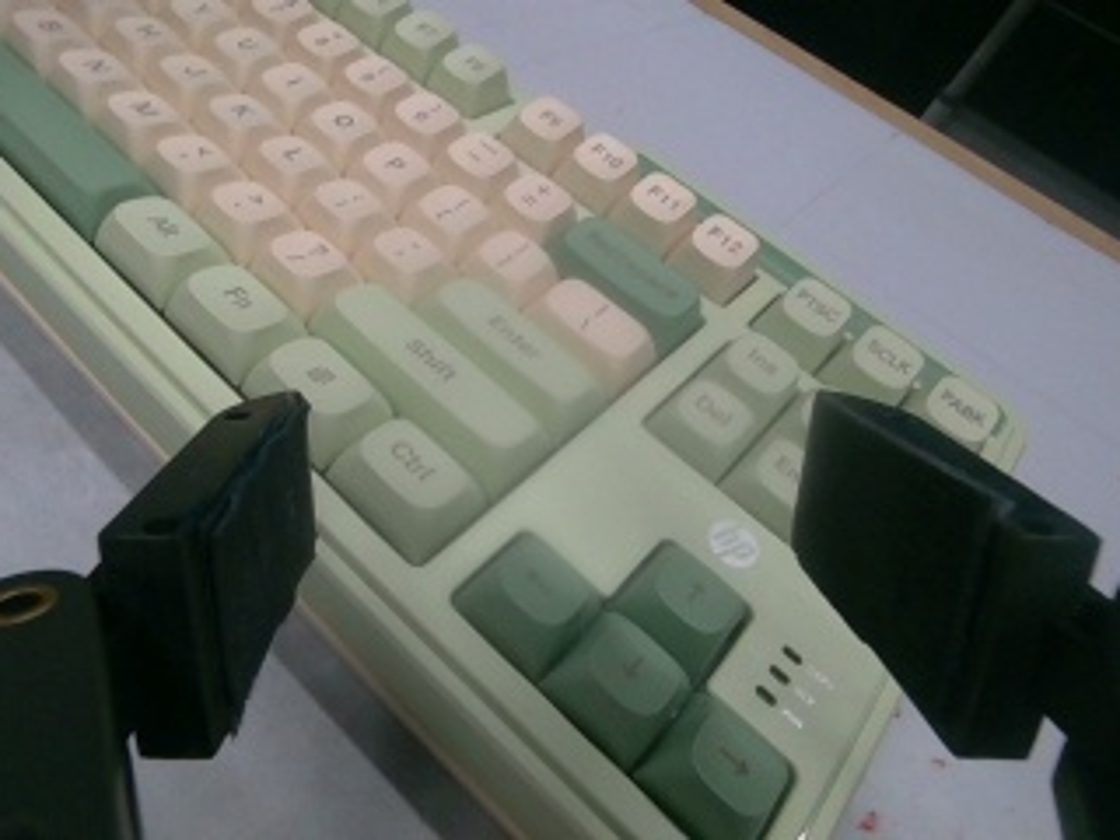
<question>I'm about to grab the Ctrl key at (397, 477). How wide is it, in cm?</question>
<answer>Close to 2.2 cm.</answer>
